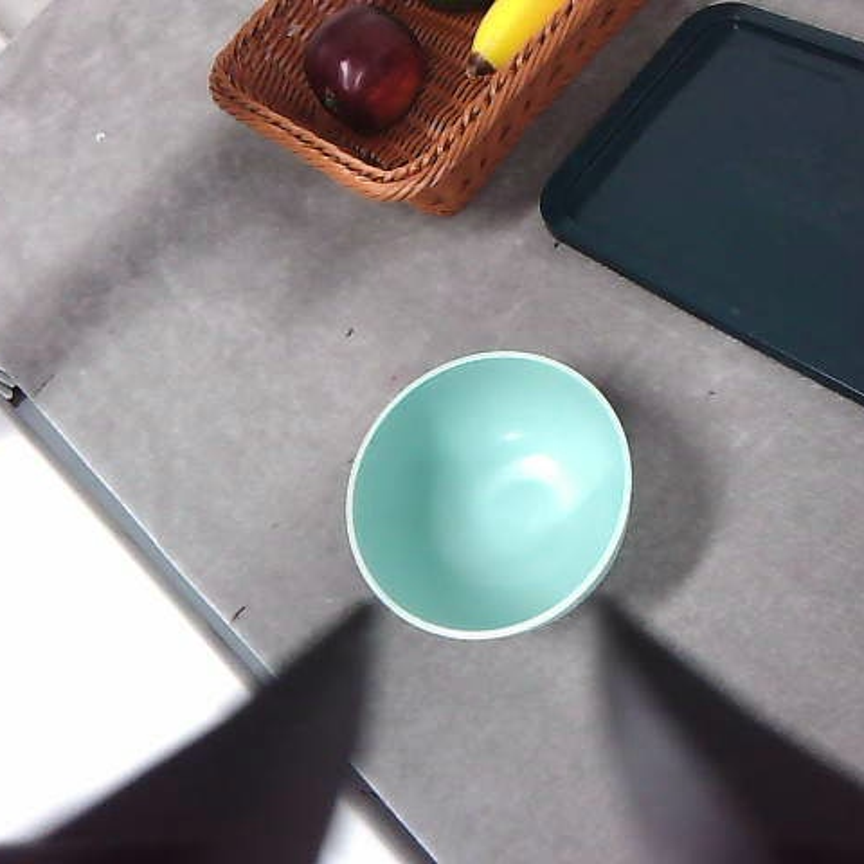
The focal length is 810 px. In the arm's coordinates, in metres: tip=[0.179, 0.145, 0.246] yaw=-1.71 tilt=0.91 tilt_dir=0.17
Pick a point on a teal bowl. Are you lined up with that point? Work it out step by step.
Teal bowl: at (490, 494)
Spot straight below the gripper: (687, 768)
Offset right in the image ~ -0.076 m
Offset up in the image ~ 0.121 m
Image right, in the arm's axes = (cos(yaw), sin(yaw)) = (cos(-1.71), sin(-1.71)) = (-0.139, -0.990)
Image up, in the arm's axes = (-sin(yaw), cos(yaw)) = (0.990, -0.139)
Move = offset right * image right + offset up * image up = -0.076 * (-0.139, -0.990) + 0.121 * (0.990, -0.139) = (0.130, 0.058) m
Target = tip + move = (0.179, 0.145) + (0.130, 0.058) = (0.309, 0.203) m
Distance to move = sqrt(0.130**2 + 0.058**2) = 0.142 m
Lined up (within 0.02 m)? 0.142 >= 0.02, so no
